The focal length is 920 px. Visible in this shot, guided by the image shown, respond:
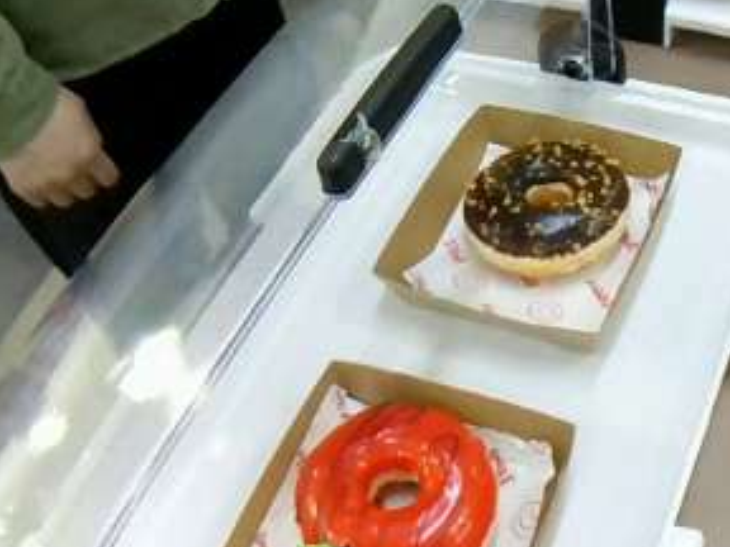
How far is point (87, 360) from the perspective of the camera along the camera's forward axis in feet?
1.005

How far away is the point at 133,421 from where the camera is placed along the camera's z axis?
10.90 inches

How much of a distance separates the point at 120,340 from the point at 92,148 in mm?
428

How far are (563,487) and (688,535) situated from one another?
6.9 centimetres

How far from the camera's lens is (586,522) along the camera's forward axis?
404mm

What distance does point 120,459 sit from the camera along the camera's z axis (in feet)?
0.883

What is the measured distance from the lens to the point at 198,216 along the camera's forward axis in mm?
336

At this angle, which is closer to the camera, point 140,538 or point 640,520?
point 640,520

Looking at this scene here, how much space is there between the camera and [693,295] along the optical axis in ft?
1.539

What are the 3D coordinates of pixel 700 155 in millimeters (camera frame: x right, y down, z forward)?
(202, -73, 528)

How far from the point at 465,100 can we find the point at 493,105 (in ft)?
0.174

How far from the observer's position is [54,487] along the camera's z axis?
0.903 feet

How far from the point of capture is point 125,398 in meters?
0.285

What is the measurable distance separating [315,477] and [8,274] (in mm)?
1750

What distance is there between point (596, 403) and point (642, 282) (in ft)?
0.264

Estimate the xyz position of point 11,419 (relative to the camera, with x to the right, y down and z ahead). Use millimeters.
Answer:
(-125, 50, 305)

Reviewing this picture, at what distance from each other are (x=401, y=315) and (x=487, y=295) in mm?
49

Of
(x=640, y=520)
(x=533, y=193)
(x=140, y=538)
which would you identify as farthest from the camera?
(x=533, y=193)

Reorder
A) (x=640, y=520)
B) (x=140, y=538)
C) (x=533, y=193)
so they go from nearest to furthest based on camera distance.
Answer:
(x=640, y=520), (x=140, y=538), (x=533, y=193)

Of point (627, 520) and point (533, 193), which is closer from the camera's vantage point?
point (627, 520)

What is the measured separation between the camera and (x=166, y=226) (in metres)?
0.340

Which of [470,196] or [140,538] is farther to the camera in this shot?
[470,196]

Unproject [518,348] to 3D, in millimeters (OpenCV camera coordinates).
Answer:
(79, 39, 473)
